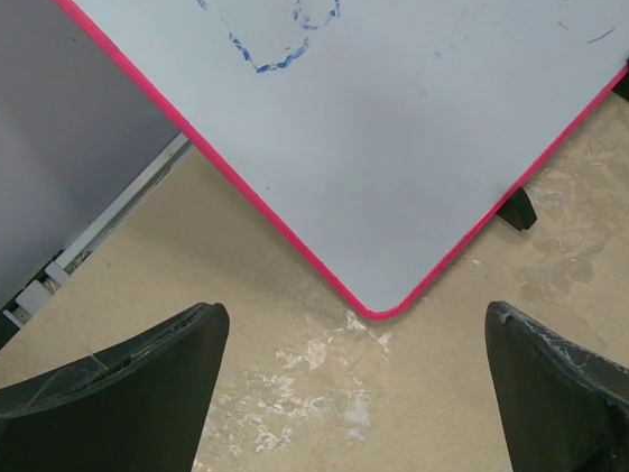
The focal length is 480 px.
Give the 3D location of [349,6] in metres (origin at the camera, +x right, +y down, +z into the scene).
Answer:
(0.019, -0.123, 0.255)

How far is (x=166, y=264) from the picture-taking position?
1.246ft

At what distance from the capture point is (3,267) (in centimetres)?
40.4

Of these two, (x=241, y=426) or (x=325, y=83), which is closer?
(x=325, y=83)

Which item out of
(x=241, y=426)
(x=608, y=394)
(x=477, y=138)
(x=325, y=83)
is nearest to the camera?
(x=608, y=394)

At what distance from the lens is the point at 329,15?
0.830ft

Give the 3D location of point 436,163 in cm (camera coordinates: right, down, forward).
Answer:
(7.9, -4.7, 30.2)

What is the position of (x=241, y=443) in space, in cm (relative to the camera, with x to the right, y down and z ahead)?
(-4.8, 13.9, 33.3)

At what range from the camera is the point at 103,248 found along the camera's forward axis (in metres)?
0.392

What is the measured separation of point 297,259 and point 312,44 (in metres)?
0.163

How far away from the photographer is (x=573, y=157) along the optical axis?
357mm

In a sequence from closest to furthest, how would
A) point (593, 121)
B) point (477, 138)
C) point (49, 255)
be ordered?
point (477, 138)
point (593, 121)
point (49, 255)

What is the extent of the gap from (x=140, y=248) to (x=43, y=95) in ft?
0.398

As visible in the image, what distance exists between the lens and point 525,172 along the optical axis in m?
0.329

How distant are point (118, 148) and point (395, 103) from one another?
246 millimetres

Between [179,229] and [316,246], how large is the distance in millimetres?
144

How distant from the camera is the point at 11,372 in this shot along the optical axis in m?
0.372

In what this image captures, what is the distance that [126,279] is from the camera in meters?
0.381

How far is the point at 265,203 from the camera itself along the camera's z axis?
269 millimetres

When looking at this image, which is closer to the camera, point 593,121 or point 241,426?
point 241,426

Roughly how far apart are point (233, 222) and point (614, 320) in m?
0.291

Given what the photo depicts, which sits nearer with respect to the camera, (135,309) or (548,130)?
(548,130)

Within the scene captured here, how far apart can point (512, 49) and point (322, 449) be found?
0.292 metres
